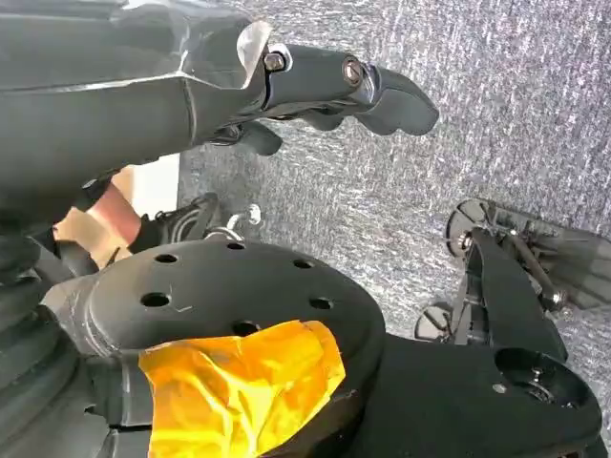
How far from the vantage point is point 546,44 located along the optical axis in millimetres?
320

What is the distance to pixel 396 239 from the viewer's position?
0.433 meters

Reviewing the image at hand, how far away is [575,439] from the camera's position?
118mm

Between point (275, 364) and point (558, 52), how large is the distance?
358 millimetres

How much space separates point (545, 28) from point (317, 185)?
0.905 feet

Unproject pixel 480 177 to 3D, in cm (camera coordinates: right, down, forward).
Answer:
(16.1, -4.7, 36.6)

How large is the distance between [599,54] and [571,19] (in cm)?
3.6

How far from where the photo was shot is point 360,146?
0.451 m

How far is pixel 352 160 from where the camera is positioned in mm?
459

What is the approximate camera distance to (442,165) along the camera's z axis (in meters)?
0.390

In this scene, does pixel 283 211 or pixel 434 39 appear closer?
pixel 434 39

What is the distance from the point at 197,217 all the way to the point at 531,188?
413 mm

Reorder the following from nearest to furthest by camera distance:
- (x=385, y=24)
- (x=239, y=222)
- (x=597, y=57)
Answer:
(x=597, y=57) < (x=385, y=24) < (x=239, y=222)

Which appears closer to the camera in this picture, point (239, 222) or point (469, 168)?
point (469, 168)

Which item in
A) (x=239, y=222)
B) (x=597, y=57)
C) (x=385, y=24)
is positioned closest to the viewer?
(x=597, y=57)

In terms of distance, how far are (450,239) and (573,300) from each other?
0.377ft

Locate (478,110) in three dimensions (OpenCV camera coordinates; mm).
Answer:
(157, -108, 361)

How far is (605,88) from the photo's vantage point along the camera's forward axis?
0.973 feet

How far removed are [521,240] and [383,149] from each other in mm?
168

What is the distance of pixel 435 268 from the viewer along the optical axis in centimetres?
40.7

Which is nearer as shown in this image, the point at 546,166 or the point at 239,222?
the point at 546,166

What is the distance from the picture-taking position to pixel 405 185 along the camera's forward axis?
0.419 metres

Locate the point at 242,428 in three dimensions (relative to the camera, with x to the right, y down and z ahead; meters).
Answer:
(-0.012, 0.039, 0.079)
